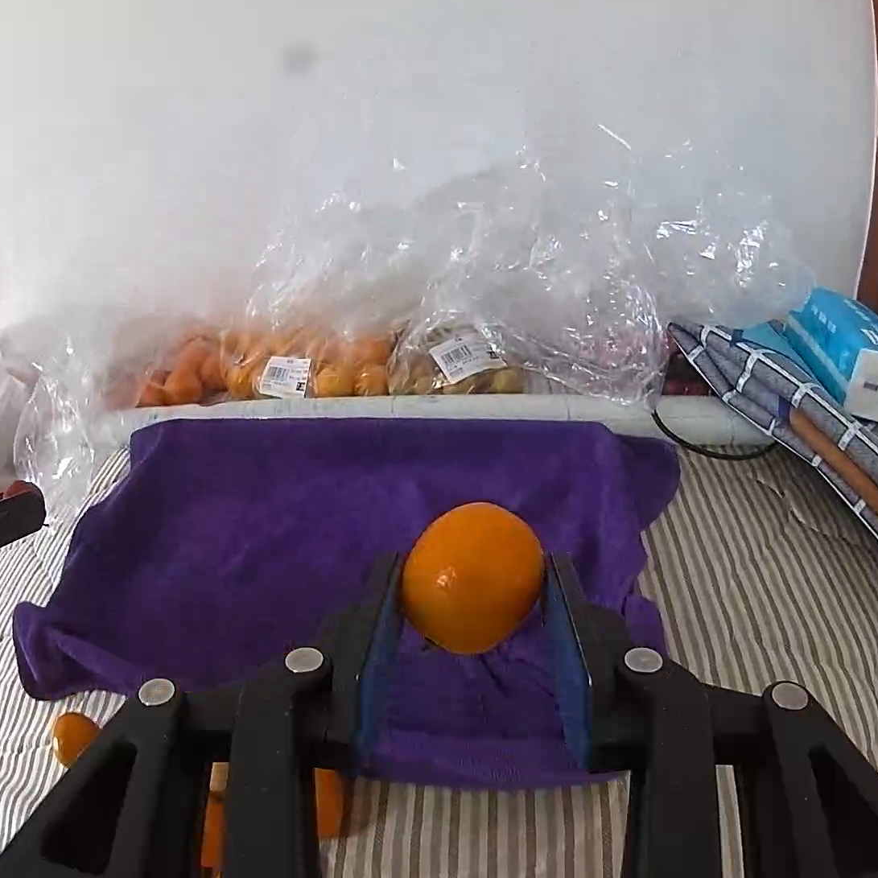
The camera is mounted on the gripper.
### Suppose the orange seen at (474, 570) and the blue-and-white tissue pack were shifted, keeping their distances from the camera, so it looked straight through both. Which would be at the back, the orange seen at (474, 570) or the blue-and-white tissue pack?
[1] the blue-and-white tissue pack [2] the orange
[1]

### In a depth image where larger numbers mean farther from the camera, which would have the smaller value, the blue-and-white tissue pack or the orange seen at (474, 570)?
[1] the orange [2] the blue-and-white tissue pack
[1]

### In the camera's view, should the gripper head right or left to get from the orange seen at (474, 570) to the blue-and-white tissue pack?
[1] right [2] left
[1]

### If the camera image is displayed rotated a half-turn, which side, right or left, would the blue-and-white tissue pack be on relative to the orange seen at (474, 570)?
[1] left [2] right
[1]

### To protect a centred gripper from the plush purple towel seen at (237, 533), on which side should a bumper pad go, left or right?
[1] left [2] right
[1]

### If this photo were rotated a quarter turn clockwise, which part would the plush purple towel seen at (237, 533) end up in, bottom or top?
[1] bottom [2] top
[2]

